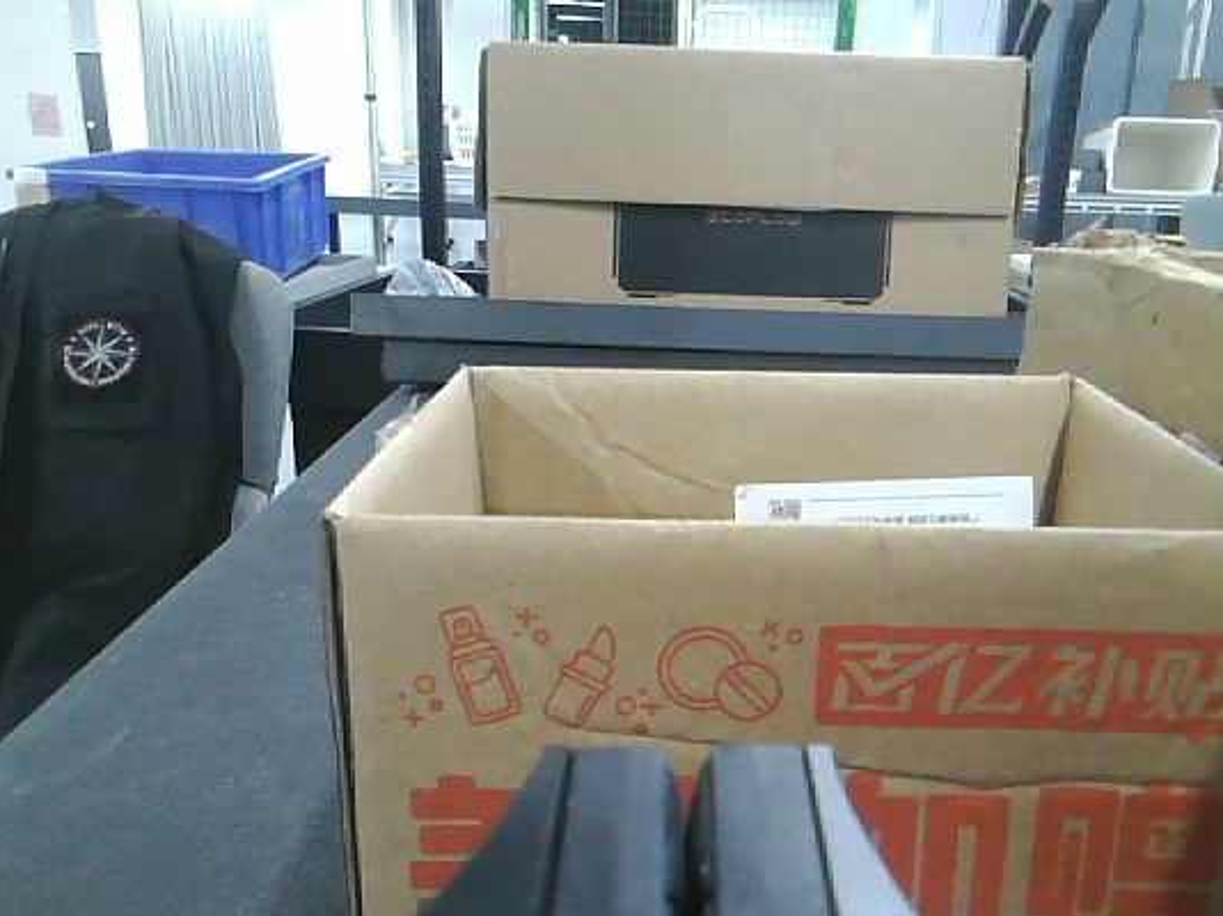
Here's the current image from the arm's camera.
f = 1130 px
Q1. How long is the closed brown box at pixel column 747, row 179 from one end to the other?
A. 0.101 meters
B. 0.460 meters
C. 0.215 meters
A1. B.

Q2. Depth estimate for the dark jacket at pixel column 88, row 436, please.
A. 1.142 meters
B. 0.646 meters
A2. A.

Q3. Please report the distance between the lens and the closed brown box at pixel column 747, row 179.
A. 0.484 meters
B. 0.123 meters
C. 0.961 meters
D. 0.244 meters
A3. C.

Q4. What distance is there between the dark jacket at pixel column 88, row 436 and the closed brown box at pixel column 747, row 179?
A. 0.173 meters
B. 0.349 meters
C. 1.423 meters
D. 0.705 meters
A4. D.

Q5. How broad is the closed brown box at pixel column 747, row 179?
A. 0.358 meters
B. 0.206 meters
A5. B.

